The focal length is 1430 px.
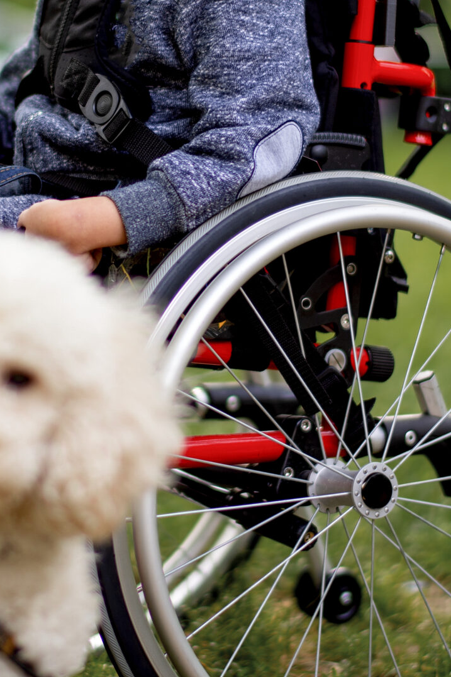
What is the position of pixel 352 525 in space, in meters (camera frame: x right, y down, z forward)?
(0.32, 0.47, 3.70)

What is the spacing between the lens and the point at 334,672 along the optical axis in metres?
2.97

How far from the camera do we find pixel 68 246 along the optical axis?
216cm

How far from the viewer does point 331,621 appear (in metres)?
2.70

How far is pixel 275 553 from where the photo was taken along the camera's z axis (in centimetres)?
355

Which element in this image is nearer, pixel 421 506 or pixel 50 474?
pixel 50 474

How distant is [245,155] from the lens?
87.2 inches

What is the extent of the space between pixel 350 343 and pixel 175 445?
2.80 feet

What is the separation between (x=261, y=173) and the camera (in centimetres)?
224

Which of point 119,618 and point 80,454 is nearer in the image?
point 80,454

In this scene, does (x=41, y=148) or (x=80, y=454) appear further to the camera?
(x=41, y=148)

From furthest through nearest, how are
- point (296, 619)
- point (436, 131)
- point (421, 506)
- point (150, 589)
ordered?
point (421, 506) > point (296, 619) > point (436, 131) > point (150, 589)

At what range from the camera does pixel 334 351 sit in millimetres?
2515

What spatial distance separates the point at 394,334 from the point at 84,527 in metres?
4.08

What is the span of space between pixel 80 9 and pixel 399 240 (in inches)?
179

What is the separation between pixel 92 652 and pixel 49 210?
3.65ft

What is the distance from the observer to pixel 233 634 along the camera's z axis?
9.91ft

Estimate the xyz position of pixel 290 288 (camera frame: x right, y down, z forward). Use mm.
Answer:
(108, -83, 2373)

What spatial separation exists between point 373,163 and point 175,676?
0.97 meters

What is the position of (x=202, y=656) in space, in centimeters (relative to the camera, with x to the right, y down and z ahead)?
(-5, 63, 292)

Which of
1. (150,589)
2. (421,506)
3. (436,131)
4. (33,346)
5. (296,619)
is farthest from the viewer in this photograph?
(421,506)

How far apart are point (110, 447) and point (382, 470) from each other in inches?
37.6

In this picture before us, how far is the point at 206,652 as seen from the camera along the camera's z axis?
9.63ft
